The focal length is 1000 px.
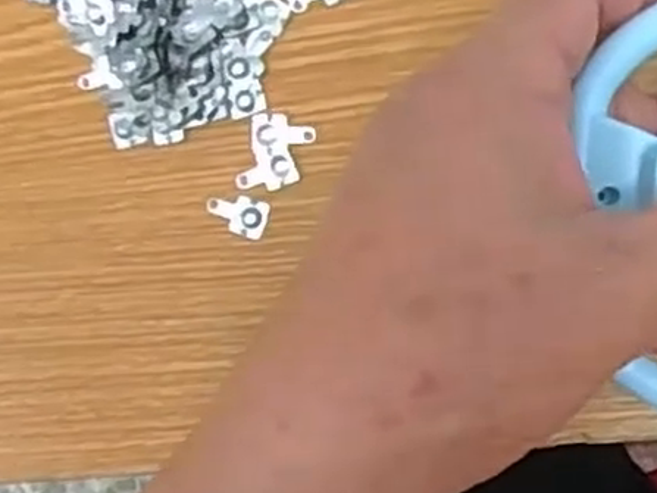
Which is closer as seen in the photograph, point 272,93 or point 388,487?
point 388,487

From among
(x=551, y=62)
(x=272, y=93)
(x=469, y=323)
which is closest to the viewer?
(x=469, y=323)

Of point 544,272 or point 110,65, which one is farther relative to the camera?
point 110,65

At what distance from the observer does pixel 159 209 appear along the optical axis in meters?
0.28

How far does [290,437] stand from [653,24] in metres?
0.13

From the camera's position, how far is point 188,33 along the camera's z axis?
27.0 centimetres

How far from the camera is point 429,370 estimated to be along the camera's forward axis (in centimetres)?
17.3

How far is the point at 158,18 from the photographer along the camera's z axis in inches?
10.71

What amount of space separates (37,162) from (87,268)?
0.03 metres

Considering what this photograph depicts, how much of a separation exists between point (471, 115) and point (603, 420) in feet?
0.34

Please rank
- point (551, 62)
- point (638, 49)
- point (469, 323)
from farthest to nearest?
point (638, 49)
point (551, 62)
point (469, 323)

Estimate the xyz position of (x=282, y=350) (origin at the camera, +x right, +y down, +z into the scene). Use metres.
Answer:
(-0.008, 0.019, 0.187)

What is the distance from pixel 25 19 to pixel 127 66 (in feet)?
0.11

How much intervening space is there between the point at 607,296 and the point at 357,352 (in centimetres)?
4.7

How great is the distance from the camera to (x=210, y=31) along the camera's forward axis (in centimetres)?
27.0

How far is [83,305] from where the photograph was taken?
0.919 feet

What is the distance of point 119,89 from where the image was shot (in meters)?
0.28

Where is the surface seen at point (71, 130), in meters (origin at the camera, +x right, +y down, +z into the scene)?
(-0.068, -0.031, 0.280)

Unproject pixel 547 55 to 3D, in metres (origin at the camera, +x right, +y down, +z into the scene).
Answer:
(0.044, -0.039, 0.200)

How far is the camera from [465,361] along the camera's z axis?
0.565 ft

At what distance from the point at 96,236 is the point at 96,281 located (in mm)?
12

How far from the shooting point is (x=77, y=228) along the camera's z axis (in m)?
0.28
